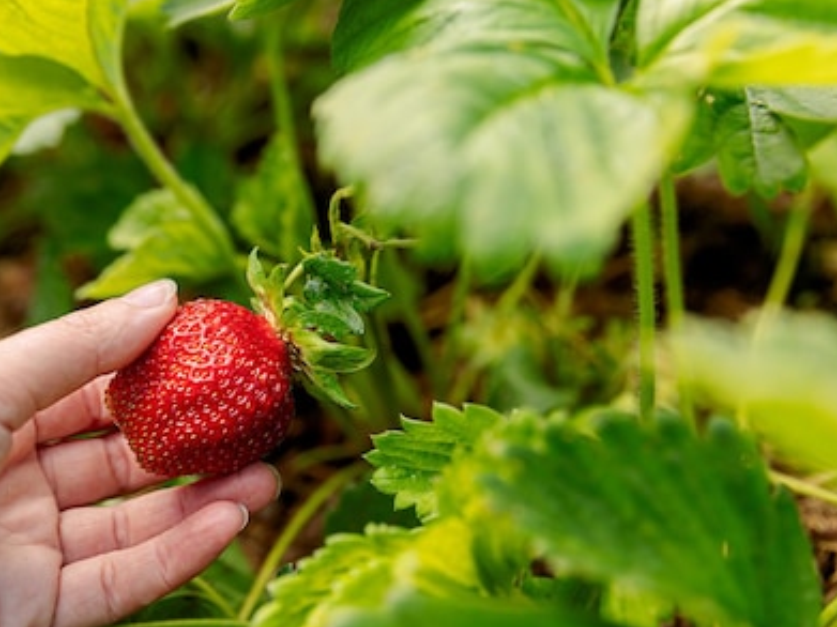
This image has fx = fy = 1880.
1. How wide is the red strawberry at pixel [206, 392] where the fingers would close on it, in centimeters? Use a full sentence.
A grasp on the red strawberry at pixel [206, 392] requires a jaw opening of about 4.0 centimeters.
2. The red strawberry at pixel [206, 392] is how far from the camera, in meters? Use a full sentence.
Measured from the camera, the red strawberry at pixel [206, 392] is 0.399 meters away.
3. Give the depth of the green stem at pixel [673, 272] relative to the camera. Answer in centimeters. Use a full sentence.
The range from the camera to the green stem at pixel [673, 272] is 44.0 centimeters.
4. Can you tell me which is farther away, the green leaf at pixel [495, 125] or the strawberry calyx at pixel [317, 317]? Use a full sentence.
Comparing the green leaf at pixel [495, 125] with the strawberry calyx at pixel [317, 317], the object at greater depth is the strawberry calyx.
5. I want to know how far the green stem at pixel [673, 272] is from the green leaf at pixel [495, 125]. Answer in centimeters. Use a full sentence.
The direct distance between the green stem at pixel [673, 272] and the green leaf at pixel [495, 125] works out to 13.4 centimeters.
